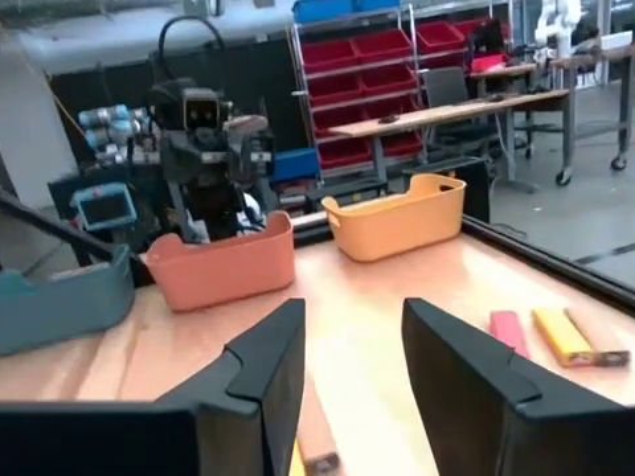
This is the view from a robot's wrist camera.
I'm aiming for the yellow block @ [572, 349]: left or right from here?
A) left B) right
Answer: B
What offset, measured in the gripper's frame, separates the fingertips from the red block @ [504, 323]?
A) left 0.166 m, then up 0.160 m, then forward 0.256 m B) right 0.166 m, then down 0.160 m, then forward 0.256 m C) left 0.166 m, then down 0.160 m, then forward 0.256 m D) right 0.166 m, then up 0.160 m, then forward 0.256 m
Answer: B
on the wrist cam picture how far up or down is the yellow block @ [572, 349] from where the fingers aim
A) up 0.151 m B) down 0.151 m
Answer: B
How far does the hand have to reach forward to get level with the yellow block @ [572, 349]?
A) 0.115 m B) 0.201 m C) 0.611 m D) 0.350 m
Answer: B
